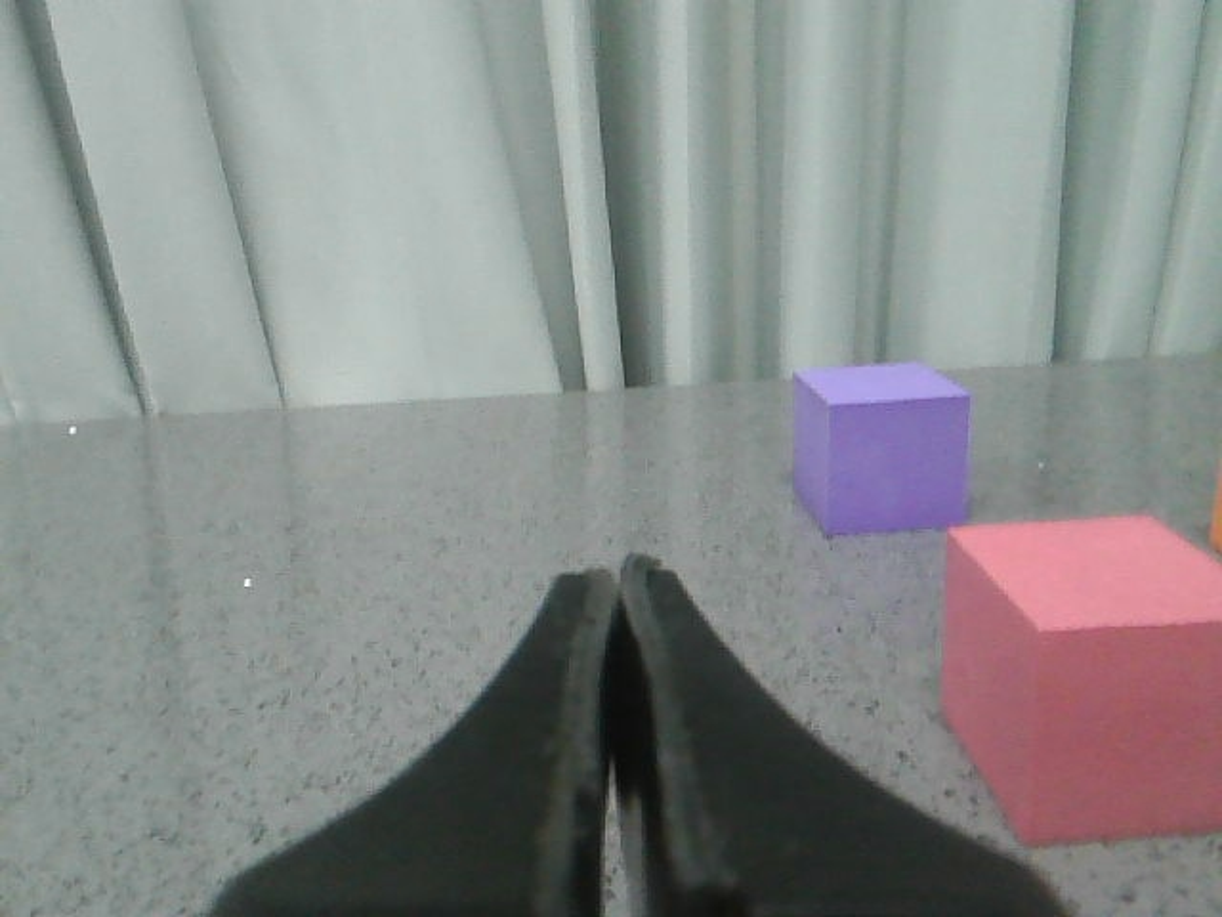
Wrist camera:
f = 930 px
Someone facing the camera is told to glance toward the pinkish-red cube at <1083, 621>. With 12 o'clock straight ahead, should they glance nearer 9 o'clock or 3 o'clock?
9 o'clock
If a horizontal line sweeps down the photo from its top edge, which would it touch first, the purple cube at <881, 430> or the pinkish-red cube at <1083, 621>?
the purple cube
First claim: the purple cube at <881, 430> is closer to the camera than the pinkish-red cube at <1083, 621>. Second claim: the pinkish-red cube at <1083, 621> is closer to the camera than the purple cube at <881, 430>. Which should be rejected, the second claim or the first claim?
the first claim
If the purple cube at <881, 430> is the target, which direction of camera turn would worsen the aim, left or right?
left
Starting from the centre of the picture, which direction leads toward the purple cube at <881, 430>, right or left?
right
